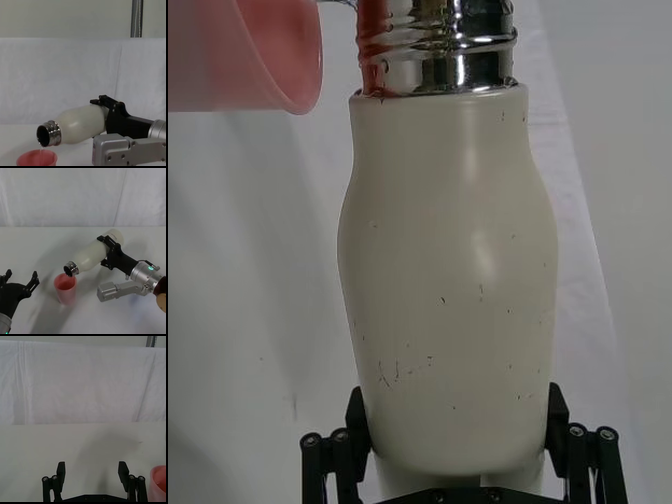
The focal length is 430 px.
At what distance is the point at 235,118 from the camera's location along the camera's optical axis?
25.1cm

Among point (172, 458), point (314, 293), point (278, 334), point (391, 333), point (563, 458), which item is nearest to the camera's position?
point (391, 333)

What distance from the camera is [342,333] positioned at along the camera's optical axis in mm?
415

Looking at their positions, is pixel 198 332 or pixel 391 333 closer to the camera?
pixel 391 333

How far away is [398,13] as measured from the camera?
0.093 m

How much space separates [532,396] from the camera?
12.9 centimetres

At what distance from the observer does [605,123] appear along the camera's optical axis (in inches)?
24.13

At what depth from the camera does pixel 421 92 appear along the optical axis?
96mm

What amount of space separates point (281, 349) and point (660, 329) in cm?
47.2

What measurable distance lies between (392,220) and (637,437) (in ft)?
1.566

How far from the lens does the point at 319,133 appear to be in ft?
1.323

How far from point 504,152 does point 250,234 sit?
0.646 ft

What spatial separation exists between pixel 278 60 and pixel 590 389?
1.548ft

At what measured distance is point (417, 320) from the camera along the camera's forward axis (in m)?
0.112

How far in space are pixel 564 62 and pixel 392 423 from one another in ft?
2.195

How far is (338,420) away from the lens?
38.0 cm

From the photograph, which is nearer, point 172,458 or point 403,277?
point 403,277

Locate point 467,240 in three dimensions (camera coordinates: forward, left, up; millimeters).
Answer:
(102, -11, 3)

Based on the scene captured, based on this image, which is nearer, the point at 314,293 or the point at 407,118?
the point at 407,118

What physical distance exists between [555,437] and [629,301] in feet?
1.493

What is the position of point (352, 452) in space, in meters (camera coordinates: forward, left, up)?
(0.142, 0.023, -0.068)

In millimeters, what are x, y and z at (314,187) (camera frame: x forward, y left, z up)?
(374, 92, 56)

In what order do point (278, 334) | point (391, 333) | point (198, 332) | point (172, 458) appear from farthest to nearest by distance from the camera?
point (278, 334) → point (198, 332) → point (172, 458) → point (391, 333)
